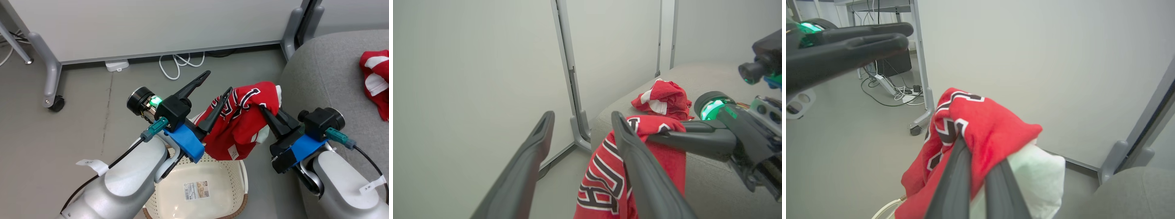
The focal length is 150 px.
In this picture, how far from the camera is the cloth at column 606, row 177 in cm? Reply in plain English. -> The cloth at column 606, row 177 sits 12.1cm from the camera.
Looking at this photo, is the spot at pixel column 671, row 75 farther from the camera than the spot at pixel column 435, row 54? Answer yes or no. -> yes
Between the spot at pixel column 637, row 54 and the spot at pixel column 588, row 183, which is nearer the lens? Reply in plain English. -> In this photo, of the spot at pixel column 588, row 183 and the spot at pixel column 637, row 54, the one closer to the camera is the spot at pixel column 588, row 183.
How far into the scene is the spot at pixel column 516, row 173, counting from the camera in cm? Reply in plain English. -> The picture puts the spot at pixel column 516, row 173 at a depth of 6.0cm.
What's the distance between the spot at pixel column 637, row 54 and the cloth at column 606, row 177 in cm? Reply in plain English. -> The Euclidean distance from the spot at pixel column 637, row 54 to the cloth at column 606, row 177 measures 121.5cm.
